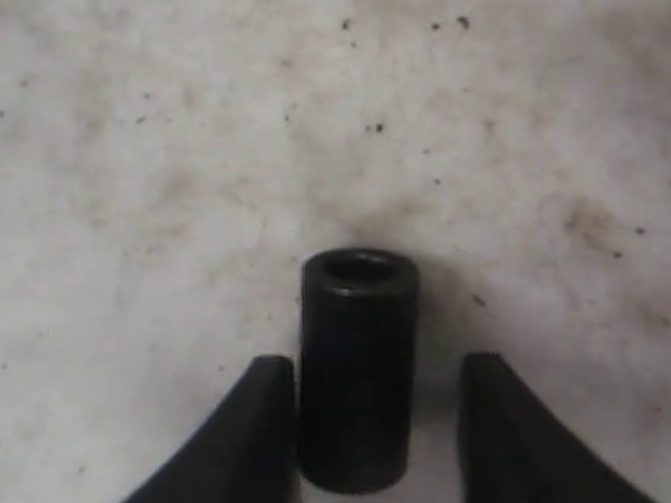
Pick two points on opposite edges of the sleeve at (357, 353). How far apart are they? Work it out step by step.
Physical span ≈ 3.7 cm
Edges: (353, 494), (361, 248)
Span in pixels = √((361 - 353)² + (494 - 248)²) = 246 px
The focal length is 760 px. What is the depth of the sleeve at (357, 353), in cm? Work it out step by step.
Depth = focal length × physical span / span in pixels = 760 × 3.7 / 246 = 11.4 cm
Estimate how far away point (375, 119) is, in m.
0.116
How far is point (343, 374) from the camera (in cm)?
10.9
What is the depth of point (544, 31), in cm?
10.9
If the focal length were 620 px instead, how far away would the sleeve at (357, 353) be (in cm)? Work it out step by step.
Depth = focal length × physical span / span in pixels = 620 × 3.7 / 246 = 9.3 cm
